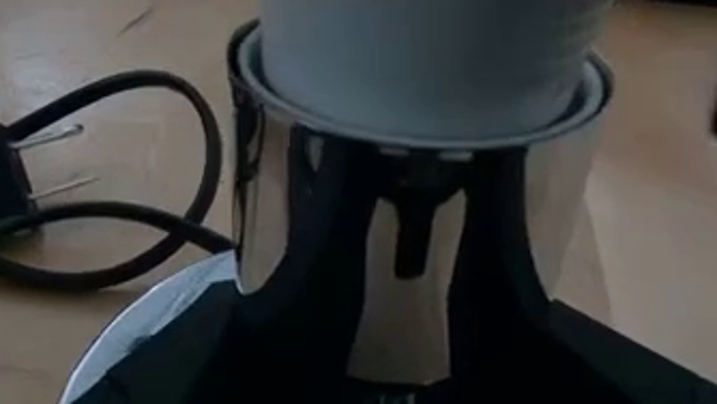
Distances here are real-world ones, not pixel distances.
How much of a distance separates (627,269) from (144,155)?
0.452 ft

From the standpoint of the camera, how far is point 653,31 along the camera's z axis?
1.074 feet

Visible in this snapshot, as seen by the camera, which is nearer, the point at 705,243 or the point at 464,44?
the point at 464,44

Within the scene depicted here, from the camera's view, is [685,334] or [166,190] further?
[166,190]

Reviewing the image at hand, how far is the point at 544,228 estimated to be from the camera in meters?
0.07

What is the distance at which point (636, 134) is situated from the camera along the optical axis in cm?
24.0

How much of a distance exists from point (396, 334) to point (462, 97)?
0.03 meters

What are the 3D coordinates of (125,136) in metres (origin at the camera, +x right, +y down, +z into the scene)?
(-0.073, -0.021, 0.214)

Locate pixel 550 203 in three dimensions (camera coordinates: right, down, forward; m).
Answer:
(0.020, 0.000, 0.074)

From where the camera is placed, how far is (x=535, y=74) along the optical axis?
2.64 inches

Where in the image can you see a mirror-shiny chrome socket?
[372, 263]

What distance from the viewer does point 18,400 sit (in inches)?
5.14

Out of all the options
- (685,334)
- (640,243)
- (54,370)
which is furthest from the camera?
(640,243)

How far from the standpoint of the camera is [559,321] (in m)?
0.08

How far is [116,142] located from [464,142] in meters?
0.17

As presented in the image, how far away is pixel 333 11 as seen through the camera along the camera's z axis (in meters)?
0.06

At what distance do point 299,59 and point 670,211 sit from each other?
0.16 m

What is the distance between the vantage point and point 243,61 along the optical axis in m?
0.08
